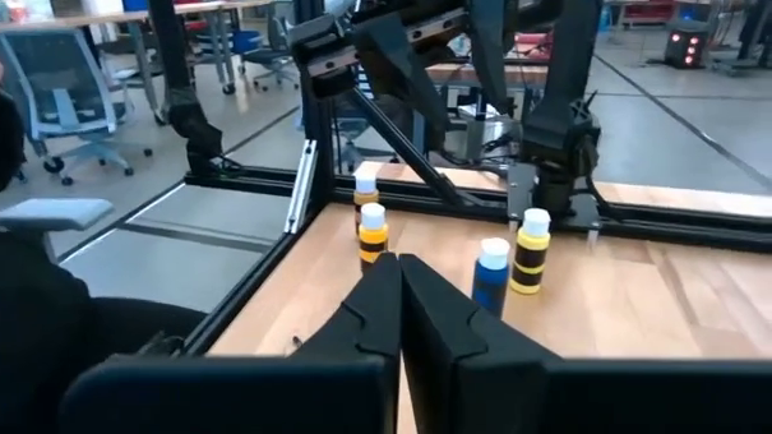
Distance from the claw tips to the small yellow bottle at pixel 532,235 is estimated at 38.5 centimetres.
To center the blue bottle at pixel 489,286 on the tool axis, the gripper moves 11.4 centimetres to the right and 16.7 centimetres down.
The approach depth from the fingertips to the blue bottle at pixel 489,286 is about 25.7 centimetres.
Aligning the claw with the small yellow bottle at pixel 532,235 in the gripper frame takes 17.5 centimetres to the right and 13.8 centimetres down.
